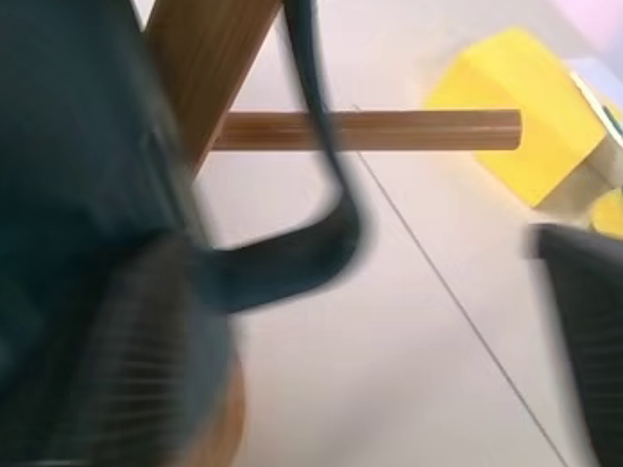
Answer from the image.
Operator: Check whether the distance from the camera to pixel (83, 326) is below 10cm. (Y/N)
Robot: Y
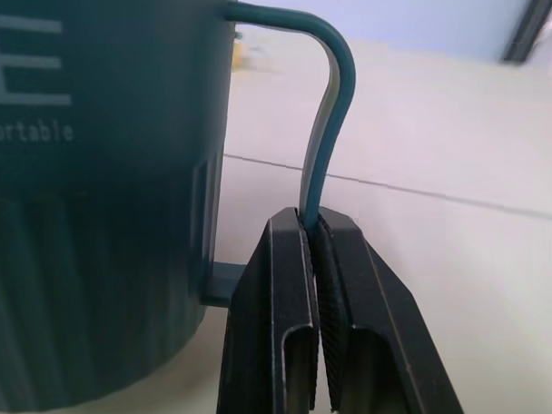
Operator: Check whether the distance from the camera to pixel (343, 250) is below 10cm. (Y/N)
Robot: Y
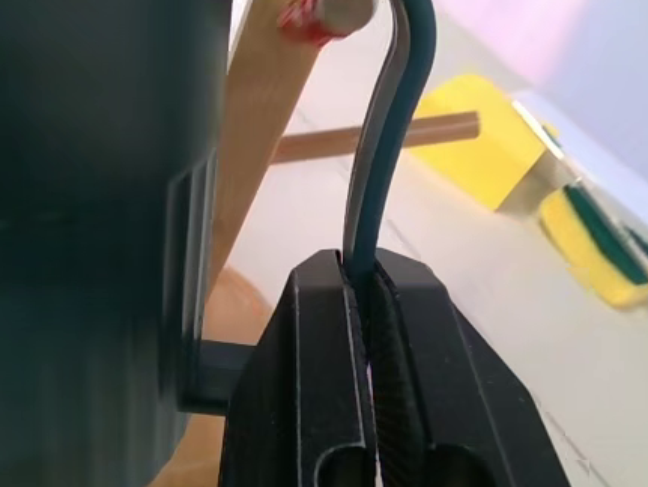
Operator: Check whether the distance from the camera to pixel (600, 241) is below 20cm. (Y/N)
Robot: N
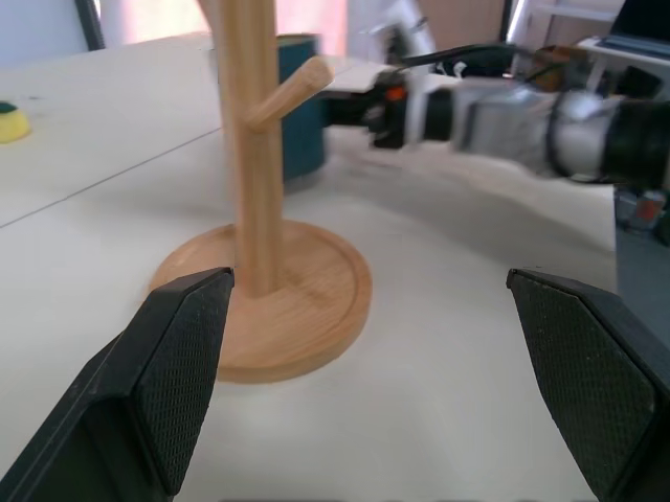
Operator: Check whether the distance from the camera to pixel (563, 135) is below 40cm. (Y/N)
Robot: Y
